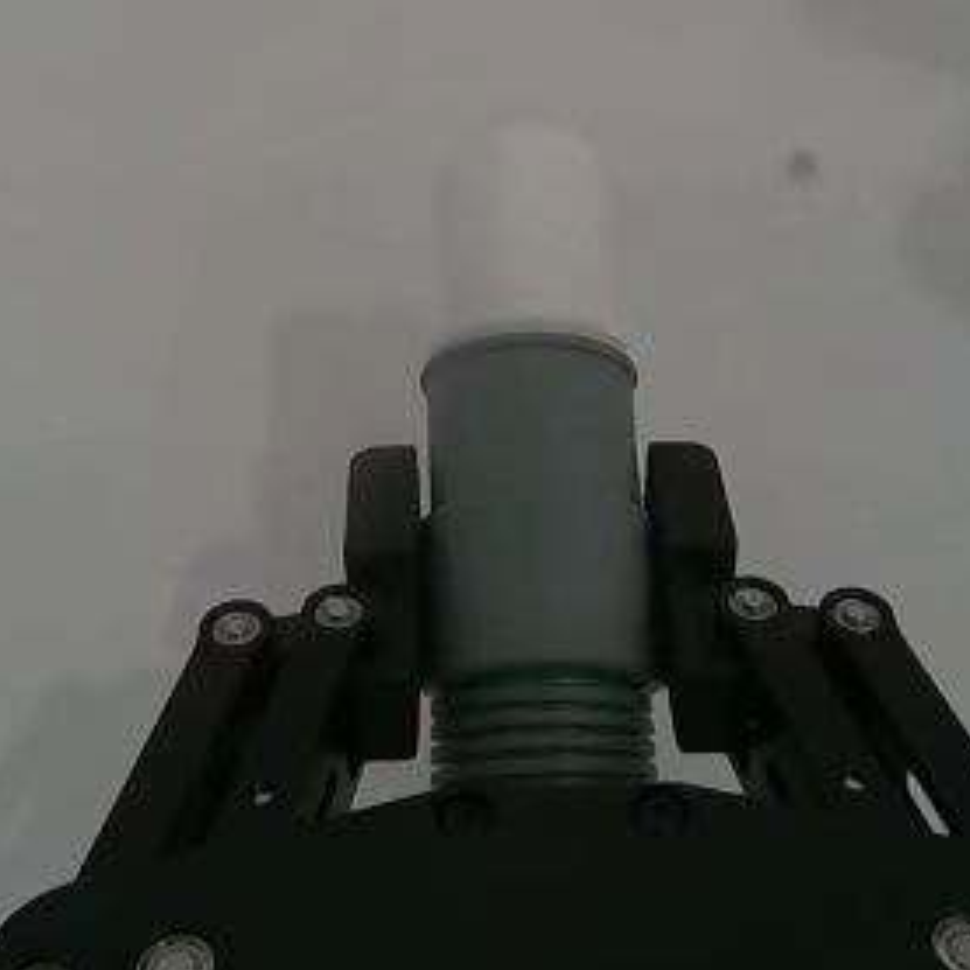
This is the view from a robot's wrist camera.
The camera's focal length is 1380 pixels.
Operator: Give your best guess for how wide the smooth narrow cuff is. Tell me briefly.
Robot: A grasp on the smooth narrow cuff requires a jaw opening of about 0.9 inches.
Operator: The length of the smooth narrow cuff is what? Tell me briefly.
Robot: The length of the smooth narrow cuff is about 1.4 inches.
